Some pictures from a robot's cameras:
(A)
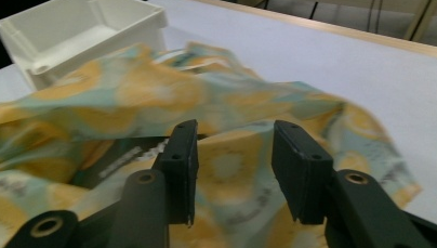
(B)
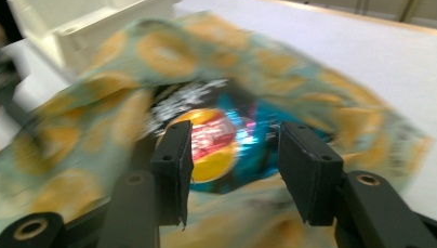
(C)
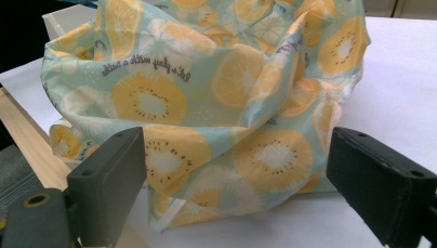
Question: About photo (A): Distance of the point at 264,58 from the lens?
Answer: Approx. 35.2 cm

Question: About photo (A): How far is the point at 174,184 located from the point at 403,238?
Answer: Approx. 5.7 cm

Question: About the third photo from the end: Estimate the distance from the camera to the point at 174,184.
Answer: Approx. 7.3 cm

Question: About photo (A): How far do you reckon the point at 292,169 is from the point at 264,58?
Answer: Approx. 29.6 cm

